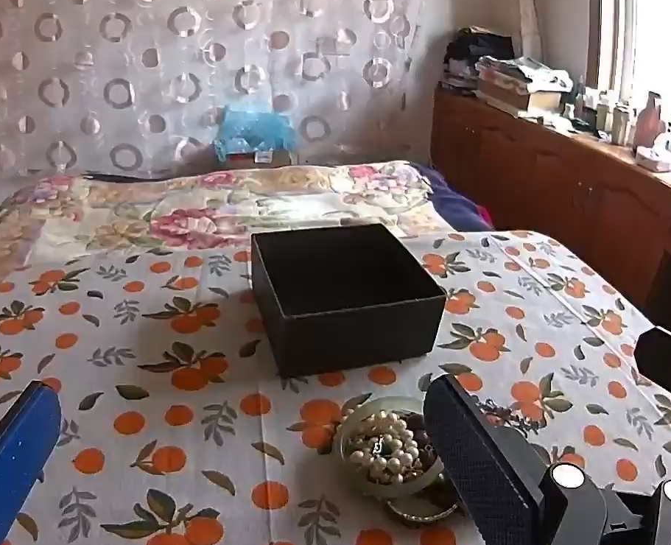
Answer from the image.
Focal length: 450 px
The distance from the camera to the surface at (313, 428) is 29.1 cm.
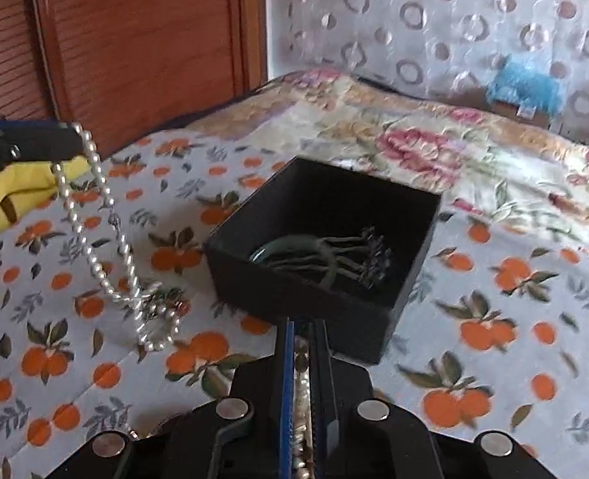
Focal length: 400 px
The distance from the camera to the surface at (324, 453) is 7.0 cm.
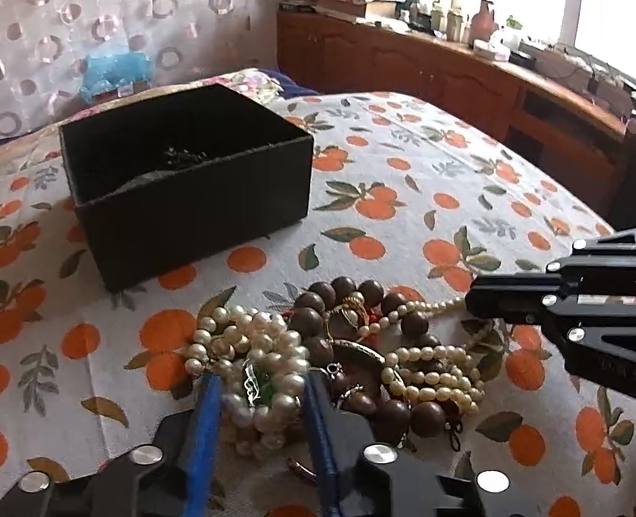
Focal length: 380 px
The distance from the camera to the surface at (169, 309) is 17.4 cm.
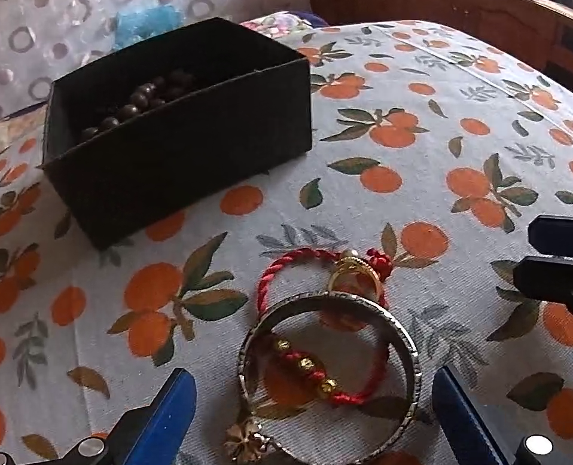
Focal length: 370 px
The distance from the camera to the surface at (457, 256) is 14.8 cm.
